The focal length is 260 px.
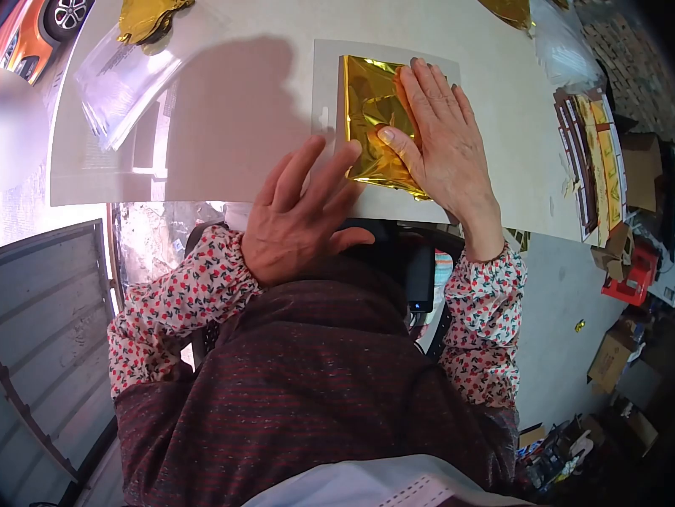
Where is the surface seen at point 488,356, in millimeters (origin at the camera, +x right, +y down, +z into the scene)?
(187, 124, 259)

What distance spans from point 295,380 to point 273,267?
0.356ft

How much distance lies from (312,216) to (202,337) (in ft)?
1.188

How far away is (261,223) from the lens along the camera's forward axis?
0.217 metres

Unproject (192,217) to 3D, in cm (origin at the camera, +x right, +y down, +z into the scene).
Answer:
(-63.3, -15.9, 100.0)

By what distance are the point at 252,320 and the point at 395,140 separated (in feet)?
0.891

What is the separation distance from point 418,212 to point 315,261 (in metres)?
0.175

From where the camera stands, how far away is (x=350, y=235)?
239mm

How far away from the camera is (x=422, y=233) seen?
596 mm

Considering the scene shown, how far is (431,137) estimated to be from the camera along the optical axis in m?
0.212

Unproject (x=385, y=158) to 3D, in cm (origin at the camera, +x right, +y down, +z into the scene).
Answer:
(4.7, -9.0, 23.3)

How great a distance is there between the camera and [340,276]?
39.4 cm

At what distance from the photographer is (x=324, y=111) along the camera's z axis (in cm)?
22.6

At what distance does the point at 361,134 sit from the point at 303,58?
0.106m

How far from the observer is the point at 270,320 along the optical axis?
30.7 centimetres

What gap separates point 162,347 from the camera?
0.757 feet

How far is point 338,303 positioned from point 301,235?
14.2 centimetres

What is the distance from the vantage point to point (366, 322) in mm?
327
